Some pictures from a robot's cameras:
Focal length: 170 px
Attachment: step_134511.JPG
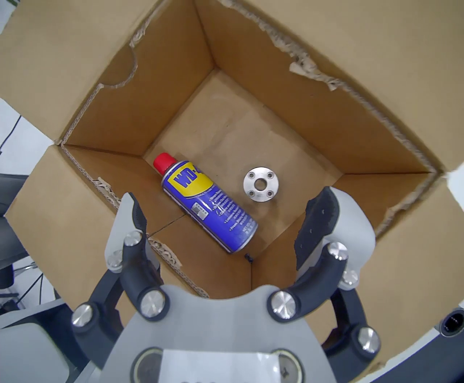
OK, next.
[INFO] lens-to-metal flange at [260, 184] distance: 11 inches.
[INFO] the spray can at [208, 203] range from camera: 10 inches.
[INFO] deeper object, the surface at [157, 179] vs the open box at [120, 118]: The surface at [157, 179].
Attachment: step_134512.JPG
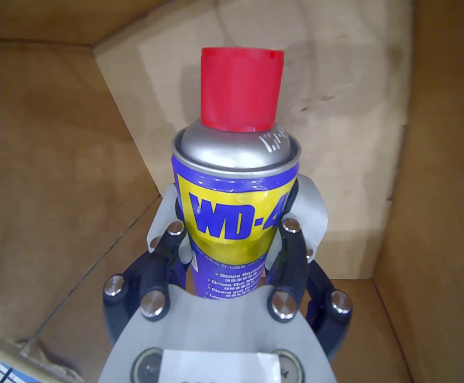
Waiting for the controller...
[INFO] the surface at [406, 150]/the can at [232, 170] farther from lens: The surface at [406, 150].
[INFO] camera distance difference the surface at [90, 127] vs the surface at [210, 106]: 2 inches.
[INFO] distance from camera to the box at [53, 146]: 4 inches.
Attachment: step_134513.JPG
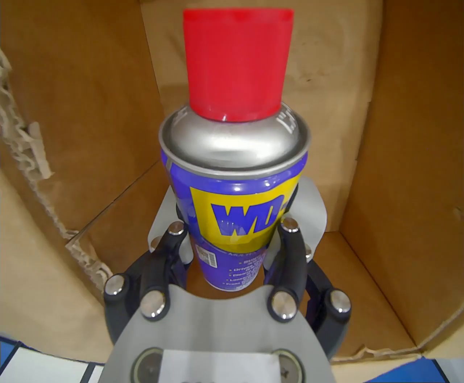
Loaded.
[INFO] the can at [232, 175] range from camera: 2 inches.
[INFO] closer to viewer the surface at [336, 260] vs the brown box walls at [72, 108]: The brown box walls at [72, 108].
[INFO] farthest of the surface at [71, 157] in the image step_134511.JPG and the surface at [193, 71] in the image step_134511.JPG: The surface at [193, 71] in the image step_134511.JPG.
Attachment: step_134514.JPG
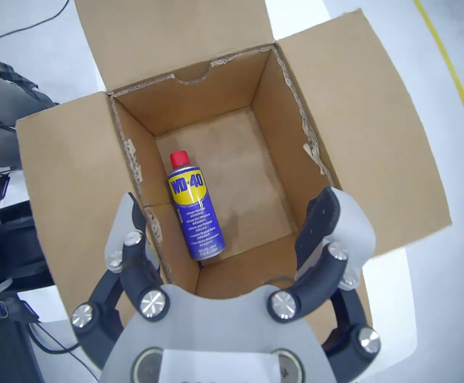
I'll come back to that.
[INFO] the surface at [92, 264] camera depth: 7 inches.
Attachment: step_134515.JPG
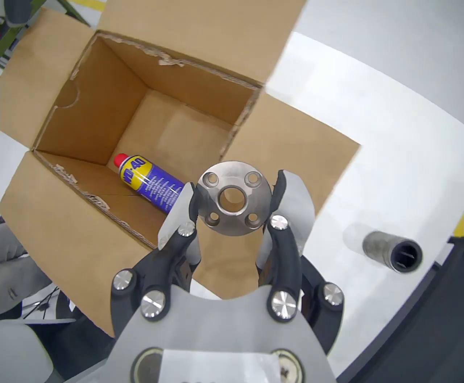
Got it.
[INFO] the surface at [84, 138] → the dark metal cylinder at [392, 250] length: 22 inches.
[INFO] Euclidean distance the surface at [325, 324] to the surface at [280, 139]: 7 inches.
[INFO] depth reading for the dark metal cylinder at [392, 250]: 9 inches.
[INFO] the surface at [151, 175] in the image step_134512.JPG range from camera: 7 inches.
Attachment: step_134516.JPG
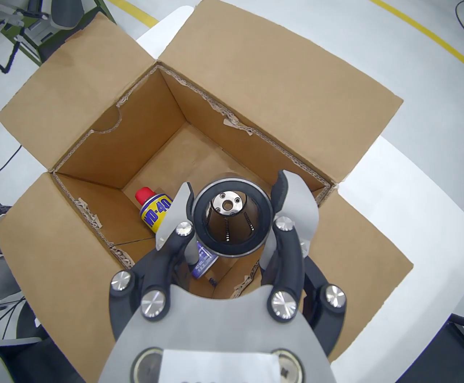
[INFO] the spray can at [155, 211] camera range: 12 inches.
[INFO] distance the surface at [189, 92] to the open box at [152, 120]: 4 inches.
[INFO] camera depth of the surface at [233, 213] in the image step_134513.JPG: 3 inches.
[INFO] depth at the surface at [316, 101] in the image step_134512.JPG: 5 inches.
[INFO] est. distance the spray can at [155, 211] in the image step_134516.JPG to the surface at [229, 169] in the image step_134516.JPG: 7 inches.
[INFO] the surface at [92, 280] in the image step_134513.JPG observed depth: 3 inches.
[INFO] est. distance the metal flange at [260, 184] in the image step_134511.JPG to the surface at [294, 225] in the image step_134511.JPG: 4 inches.
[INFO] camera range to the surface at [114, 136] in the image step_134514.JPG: 8 inches.
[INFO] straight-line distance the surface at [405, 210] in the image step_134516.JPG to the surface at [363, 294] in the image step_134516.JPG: 11 inches.
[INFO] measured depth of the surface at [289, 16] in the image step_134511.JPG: 5 inches.
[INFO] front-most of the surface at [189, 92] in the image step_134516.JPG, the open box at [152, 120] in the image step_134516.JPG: The surface at [189, 92] in the image step_134516.JPG.
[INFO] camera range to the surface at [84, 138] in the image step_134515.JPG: 13 inches.
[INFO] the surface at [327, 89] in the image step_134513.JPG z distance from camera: 7 inches.
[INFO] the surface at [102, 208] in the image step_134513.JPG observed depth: 4 inches.
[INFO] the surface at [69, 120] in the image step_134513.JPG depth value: 3 inches.
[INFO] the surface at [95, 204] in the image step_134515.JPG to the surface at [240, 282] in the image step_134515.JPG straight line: 9 inches.
